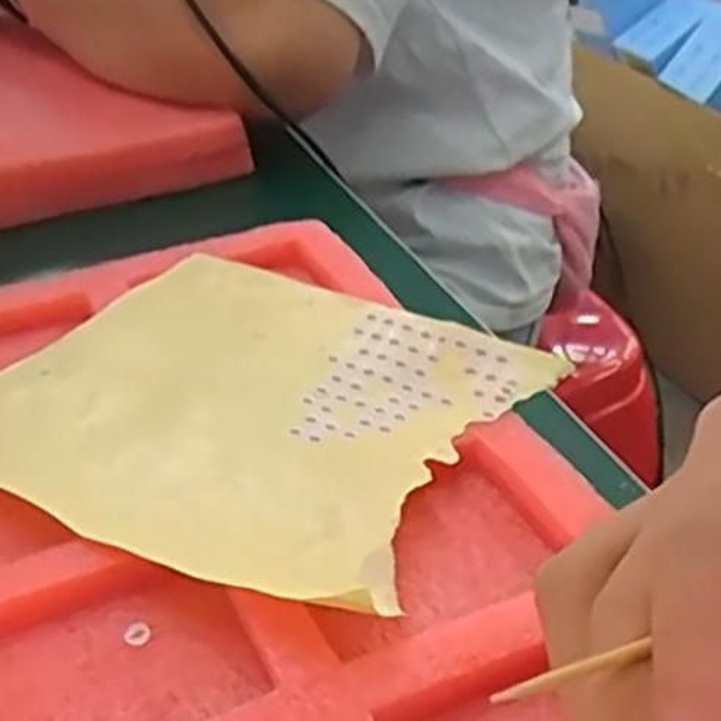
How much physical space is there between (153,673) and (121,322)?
144 mm

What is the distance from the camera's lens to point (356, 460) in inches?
10.41

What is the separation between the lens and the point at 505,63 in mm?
685

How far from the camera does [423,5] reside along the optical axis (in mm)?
634

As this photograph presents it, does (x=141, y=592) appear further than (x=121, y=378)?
No

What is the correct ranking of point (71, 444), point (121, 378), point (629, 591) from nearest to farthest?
point (629, 591)
point (71, 444)
point (121, 378)

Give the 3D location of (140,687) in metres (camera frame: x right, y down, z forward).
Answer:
(-0.049, 0.073, 0.218)

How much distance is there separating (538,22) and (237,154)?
1.039 ft

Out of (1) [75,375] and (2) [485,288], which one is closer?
(1) [75,375]

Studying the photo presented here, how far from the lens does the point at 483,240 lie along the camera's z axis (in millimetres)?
711

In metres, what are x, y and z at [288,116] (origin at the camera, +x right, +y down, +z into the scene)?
(-0.034, -0.116, 0.494)

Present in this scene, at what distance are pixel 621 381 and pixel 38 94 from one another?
537 millimetres

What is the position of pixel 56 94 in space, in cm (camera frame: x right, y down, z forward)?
(-17.3, -15.0, 59.6)

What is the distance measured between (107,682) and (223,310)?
146 mm

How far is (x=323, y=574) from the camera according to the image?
231 mm

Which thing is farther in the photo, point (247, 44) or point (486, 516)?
point (247, 44)

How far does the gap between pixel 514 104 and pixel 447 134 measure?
0.052 meters

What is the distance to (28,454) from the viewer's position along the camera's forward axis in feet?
0.899

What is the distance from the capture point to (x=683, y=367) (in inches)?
54.14

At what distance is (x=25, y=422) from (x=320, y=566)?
107mm

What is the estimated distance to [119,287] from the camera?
1.149 feet

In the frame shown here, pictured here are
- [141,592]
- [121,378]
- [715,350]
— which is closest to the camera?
[141,592]

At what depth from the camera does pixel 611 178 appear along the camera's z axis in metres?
1.501
